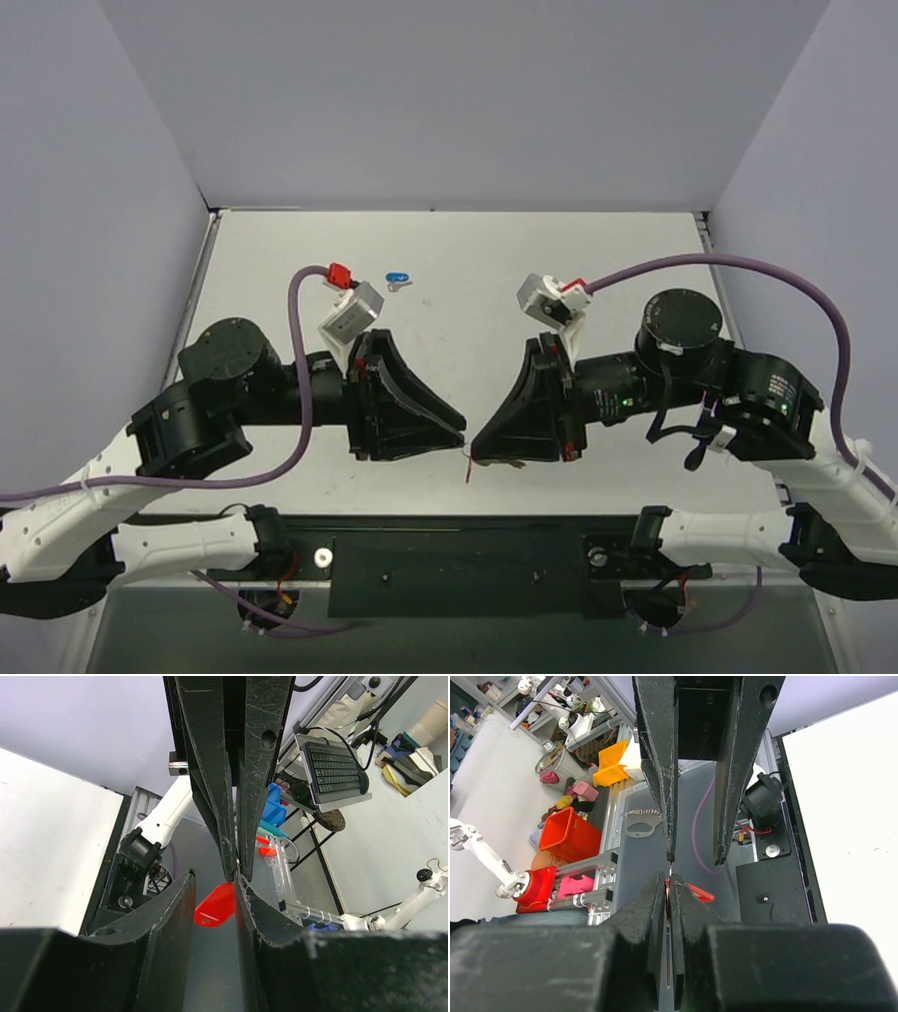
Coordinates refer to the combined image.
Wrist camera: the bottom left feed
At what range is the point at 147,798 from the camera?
2.716ft

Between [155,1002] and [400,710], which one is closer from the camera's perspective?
[155,1002]

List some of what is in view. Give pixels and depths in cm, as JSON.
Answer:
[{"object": "keyboard", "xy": [336, 766], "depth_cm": 72.4}]

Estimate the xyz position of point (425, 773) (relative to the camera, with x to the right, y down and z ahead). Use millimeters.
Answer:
(1631, -597, 2187)

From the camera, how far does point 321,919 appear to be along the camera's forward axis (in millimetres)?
891

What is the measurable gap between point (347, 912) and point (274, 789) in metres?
1.668

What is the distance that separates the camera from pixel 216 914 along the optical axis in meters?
0.183

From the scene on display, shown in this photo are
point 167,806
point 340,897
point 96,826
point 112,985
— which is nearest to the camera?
point 112,985

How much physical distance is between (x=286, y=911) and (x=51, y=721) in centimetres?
81.5

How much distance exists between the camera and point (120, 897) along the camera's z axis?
1.916ft

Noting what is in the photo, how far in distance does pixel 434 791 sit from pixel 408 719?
98.0 cm

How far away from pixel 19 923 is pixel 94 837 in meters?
0.245

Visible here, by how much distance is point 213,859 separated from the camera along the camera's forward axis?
0.831 m

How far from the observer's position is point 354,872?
8.001 ft

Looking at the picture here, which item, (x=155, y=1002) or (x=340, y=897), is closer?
(x=155, y=1002)

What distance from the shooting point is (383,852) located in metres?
2.245

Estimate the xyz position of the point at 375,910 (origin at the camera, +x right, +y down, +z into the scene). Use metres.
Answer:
(1.212, 0.507, 2.171)

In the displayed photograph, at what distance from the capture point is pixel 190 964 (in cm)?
59.5
